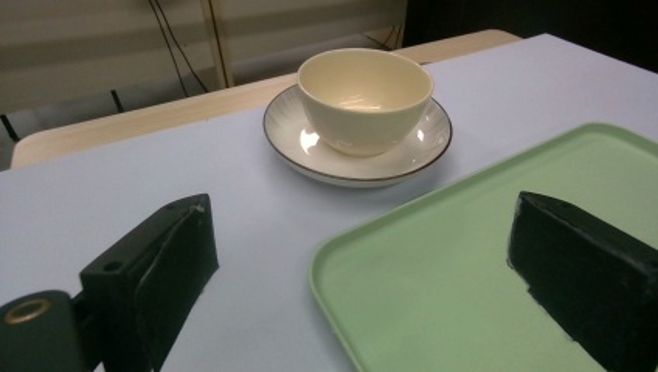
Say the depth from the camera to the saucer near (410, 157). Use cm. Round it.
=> 32
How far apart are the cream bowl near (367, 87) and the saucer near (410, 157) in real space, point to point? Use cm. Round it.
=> 9
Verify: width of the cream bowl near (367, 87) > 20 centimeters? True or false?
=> False
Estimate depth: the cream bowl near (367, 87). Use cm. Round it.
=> 35
